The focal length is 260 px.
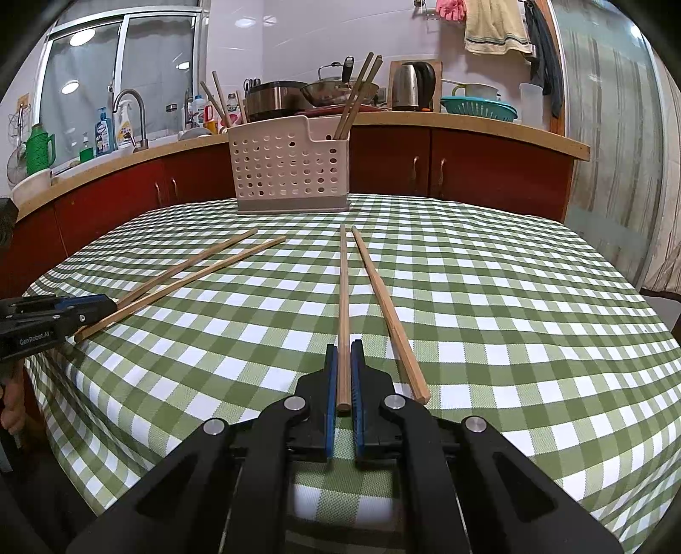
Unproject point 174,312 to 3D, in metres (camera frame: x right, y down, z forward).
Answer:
(-0.128, 0.019, 0.170)

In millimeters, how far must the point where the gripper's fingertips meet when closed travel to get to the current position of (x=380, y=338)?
25

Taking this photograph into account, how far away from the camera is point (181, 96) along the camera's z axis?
106.2cm

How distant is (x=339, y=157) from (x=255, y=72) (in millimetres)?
1669

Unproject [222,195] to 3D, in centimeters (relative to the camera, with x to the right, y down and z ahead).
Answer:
(-45.9, -35.3, 88.7)

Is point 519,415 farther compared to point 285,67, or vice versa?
point 285,67

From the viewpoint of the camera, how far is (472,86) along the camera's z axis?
0.653 m

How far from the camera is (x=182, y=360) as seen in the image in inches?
5.07

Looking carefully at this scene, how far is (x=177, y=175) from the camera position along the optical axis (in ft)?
2.288

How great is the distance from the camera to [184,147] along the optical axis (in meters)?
0.675

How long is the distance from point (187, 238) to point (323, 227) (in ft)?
0.642

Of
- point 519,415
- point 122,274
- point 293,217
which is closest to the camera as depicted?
point 519,415

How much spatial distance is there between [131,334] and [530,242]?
438mm

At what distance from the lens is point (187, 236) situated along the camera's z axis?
324 millimetres

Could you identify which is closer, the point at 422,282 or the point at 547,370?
the point at 547,370

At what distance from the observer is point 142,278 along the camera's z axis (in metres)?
0.217

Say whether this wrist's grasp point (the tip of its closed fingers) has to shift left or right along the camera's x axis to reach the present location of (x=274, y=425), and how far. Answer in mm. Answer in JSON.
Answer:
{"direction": "left", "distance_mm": 20}

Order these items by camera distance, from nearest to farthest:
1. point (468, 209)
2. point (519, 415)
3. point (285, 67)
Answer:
point (519, 415)
point (468, 209)
point (285, 67)

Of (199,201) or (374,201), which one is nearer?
(374,201)

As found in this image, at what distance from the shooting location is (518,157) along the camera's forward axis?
452 millimetres

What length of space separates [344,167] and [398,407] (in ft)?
1.117

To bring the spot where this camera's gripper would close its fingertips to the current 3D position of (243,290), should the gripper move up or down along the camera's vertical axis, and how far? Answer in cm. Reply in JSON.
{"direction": "up", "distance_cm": 3.4}

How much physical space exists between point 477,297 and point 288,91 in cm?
116.9

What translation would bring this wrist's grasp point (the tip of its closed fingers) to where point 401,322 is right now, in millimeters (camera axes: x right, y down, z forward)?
(35, -15, 27)

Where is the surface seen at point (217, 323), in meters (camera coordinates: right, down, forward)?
(-0.083, 0.024, 0.159)

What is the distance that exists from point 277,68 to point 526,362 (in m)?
1.905

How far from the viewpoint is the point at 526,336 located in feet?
0.446
